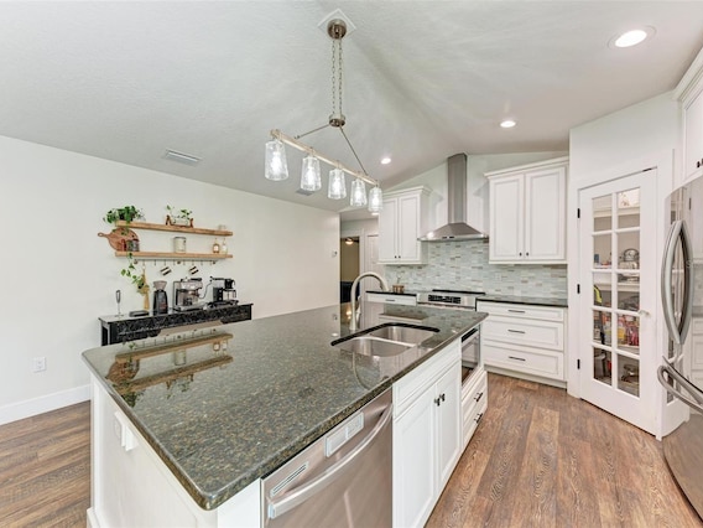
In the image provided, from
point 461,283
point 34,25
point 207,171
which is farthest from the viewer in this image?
point 461,283

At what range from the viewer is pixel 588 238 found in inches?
119

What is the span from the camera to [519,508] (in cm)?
172

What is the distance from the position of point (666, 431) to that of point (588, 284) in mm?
1302

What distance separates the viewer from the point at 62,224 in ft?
8.92

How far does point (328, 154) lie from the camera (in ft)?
12.6

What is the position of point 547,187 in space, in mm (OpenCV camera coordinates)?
(2177, -851, 3567)

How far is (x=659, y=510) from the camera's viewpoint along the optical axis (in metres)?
1.74

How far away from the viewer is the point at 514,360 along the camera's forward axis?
3597mm

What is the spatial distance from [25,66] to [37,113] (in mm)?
552

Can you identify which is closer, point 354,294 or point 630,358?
point 354,294

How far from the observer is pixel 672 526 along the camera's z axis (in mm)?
1639

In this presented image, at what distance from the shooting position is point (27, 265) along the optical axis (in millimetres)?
2541

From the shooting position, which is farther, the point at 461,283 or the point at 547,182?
the point at 461,283

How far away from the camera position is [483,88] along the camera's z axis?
2.58 metres

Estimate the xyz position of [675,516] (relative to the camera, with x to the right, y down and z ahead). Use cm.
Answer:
(168, 131, 170)

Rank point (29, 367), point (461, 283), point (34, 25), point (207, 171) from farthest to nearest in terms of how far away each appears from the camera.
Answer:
point (461, 283), point (207, 171), point (29, 367), point (34, 25)

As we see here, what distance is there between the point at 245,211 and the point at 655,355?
4.53 metres

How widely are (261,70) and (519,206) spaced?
3.15 meters

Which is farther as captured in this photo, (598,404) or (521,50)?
(598,404)

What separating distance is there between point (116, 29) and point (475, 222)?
430 centimetres

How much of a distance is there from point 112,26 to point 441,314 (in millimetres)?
2819

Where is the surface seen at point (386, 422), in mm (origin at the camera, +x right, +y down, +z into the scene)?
(125, 580, 1136)
